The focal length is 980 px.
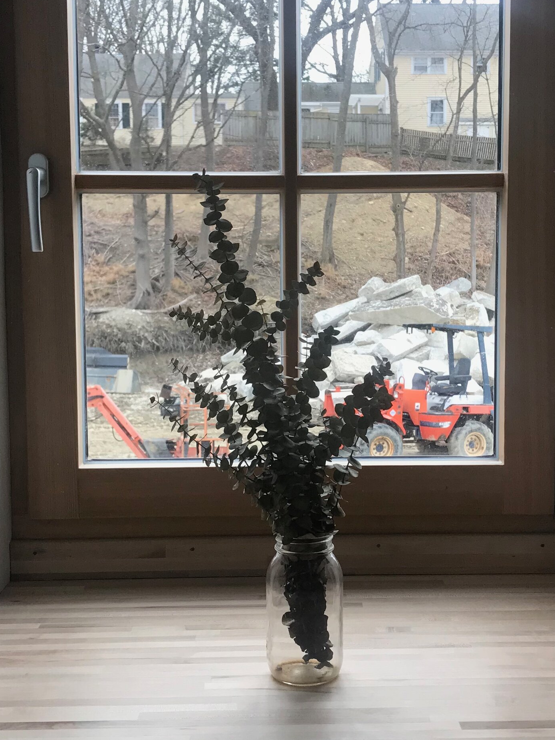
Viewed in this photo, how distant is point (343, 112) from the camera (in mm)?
1537

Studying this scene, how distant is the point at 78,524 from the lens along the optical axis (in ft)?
5.14

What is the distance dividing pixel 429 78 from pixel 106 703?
1027mm

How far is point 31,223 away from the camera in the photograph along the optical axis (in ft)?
4.81

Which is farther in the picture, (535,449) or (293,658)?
(535,449)

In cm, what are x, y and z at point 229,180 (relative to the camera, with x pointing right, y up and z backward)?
(-7, 29, -152)

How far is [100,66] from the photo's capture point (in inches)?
60.2

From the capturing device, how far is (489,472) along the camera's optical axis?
1.55m

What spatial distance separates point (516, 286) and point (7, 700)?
938 millimetres

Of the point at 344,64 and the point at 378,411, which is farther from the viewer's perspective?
the point at 344,64

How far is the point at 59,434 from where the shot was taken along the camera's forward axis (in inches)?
61.0

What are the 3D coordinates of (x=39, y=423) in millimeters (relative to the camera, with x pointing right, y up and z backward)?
(-372, -84, -1548)

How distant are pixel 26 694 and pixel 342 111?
0.96 m

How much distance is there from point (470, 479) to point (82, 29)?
3.04 feet

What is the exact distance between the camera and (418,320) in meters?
1.56

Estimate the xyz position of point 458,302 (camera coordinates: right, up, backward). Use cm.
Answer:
(29, 11, -156)

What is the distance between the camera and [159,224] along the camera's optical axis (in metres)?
1.55

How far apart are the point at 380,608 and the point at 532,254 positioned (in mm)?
589

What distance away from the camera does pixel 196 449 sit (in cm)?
157

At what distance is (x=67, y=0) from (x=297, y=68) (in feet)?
1.18

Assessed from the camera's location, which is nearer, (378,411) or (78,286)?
(378,411)
